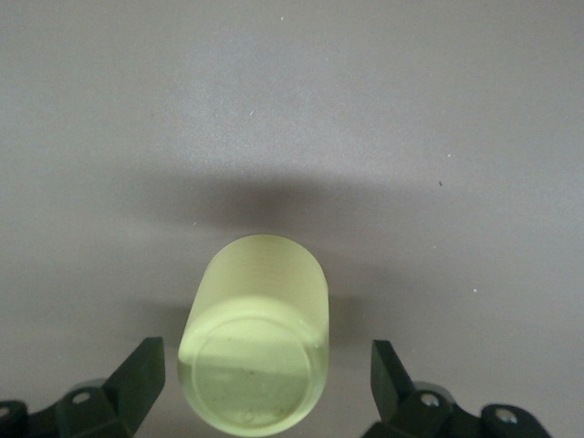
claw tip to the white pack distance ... White pack not found
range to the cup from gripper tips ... 0.04 m
